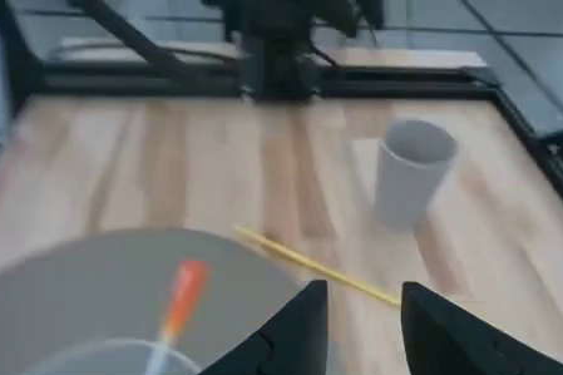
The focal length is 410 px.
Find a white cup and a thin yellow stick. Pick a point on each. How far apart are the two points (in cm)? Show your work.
White cup: at (416, 169), depth ~ 40.8 cm
Thin yellow stick: at (315, 266), depth ~ 42.9 cm
Gap across the image ~ 14.2 cm
Depth gap = 42.9 - 40.8 = 2.1 cm
Total distance = sqrt(gap across the image**2 + depth gap**2) = sqrt(14.2**2 + 2.1**2) = 14.4 cm
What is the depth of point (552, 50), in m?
2.920
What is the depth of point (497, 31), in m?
3.018
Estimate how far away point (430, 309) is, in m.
0.087
